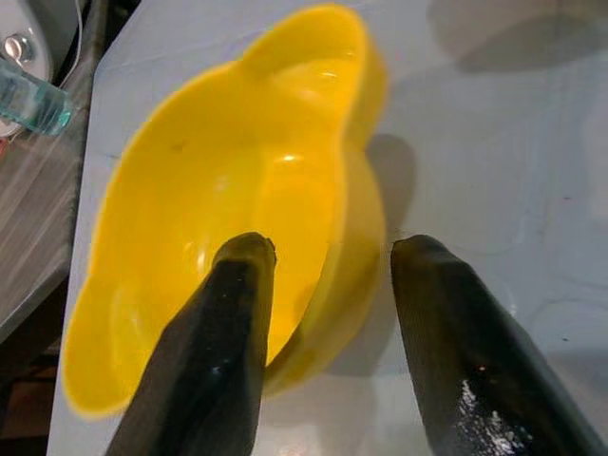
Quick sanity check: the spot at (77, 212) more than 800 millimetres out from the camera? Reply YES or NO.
NO

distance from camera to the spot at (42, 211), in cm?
That's 44.0 centimetres.

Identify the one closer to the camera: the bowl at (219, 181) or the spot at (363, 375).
That would be the spot at (363, 375).

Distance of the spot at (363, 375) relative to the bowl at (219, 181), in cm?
Looks like 11.2 centimetres.

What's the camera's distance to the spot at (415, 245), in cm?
Looks like 9.2 centimetres.

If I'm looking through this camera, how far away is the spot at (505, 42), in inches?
Roughly 5.5 inches.

